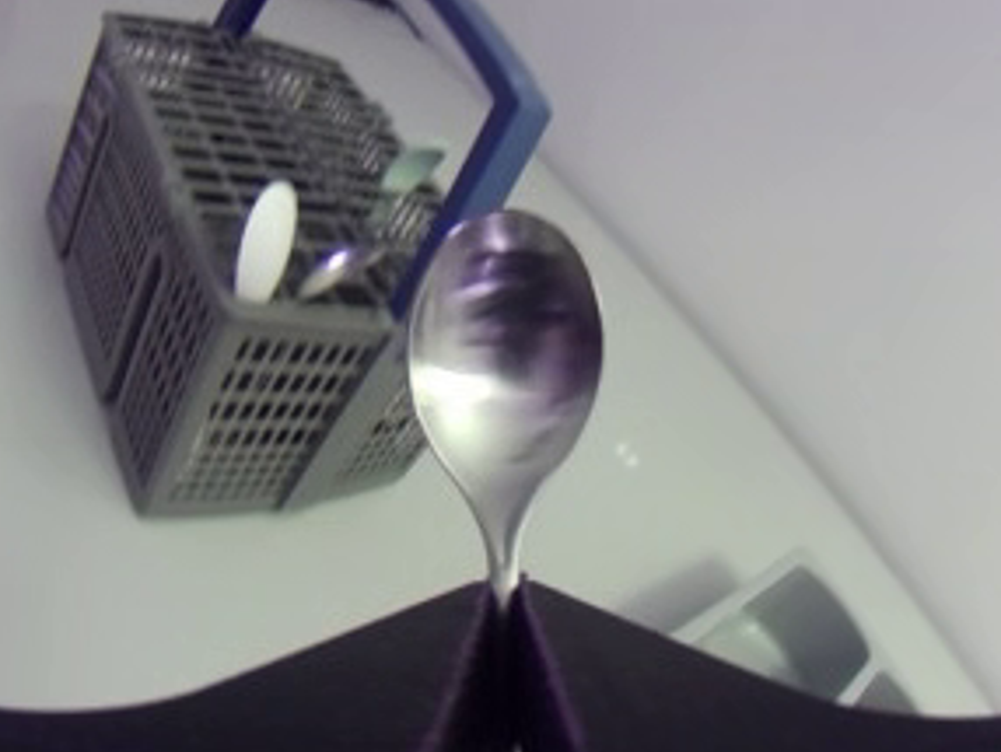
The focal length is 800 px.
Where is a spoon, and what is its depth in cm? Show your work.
Location: (502, 327)
Edges: (418, 410), (589, 410)
Apparent size = 589 − 418 = 171 px
Actual size ≈ 2.5 cm
Distance from the camera = focal length × actual size / apparent size = 800 × 2.5 / 171 = 11.7 cm
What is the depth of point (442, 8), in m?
0.258
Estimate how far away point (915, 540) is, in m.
0.675
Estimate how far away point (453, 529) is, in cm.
39.9
